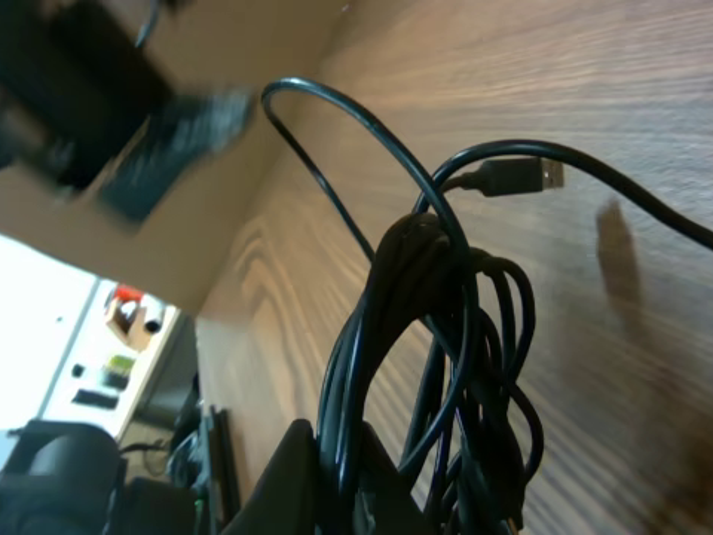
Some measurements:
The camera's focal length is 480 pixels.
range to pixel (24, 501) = 0.284 meters.
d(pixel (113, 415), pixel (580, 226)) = 2.366 meters.
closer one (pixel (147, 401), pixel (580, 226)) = Pixel (580, 226).
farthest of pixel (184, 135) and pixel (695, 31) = Pixel (695, 31).
